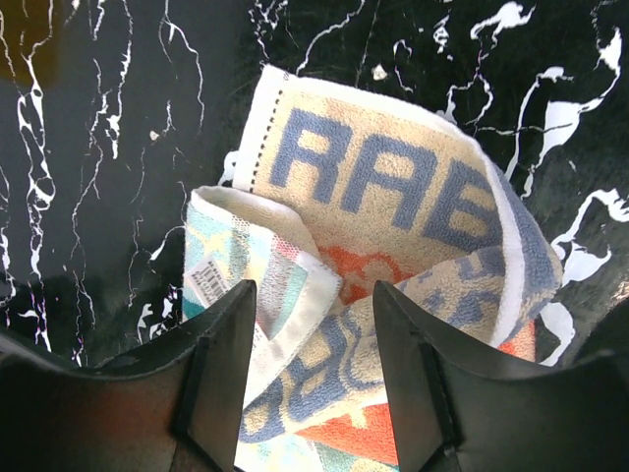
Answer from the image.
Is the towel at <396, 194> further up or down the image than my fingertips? up
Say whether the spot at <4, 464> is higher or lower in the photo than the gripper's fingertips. lower
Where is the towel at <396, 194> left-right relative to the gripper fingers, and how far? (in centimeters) right 3.9
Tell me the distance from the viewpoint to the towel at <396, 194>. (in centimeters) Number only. 18.4
